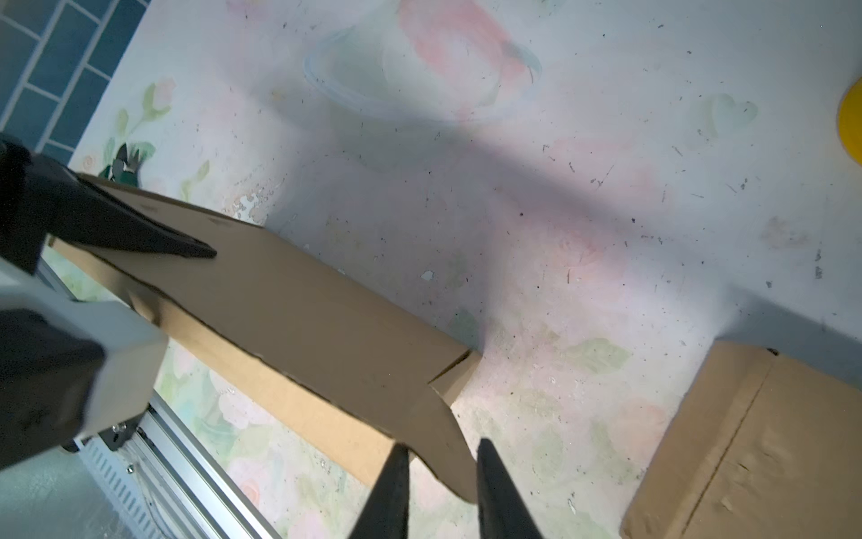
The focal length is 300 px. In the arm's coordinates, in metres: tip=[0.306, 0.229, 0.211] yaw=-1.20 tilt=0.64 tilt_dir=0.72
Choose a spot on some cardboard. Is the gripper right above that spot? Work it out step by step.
Cardboard: at (755, 470)
Going straight down, the gripper lands at: (488, 367)
Gap right in the picture ~ 0.171 m
Gap up in the picture ~ -0.048 m
Picture right, in the arm's axes = (cos(yaw), sin(yaw)) = (cos(-1.20), sin(-1.20)) = (0.362, -0.932)
Picture up, in the arm's axes = (-sin(yaw), cos(yaw)) = (0.932, 0.362)
Move = gap right * picture right + gap up * picture up = 0.171 * (0.362, -0.932) + (-0.048) * (0.932, 0.362) = (0.017, -0.177) m
Goal = tip + move = (0.306, 0.229) + (0.017, -0.177) = (0.323, 0.052) m
Length of the move = sqrt(0.017**2 + (-0.177)**2) = 0.178 m
Lined up (within 0.02 m)? 0.178 >= 0.02, so no
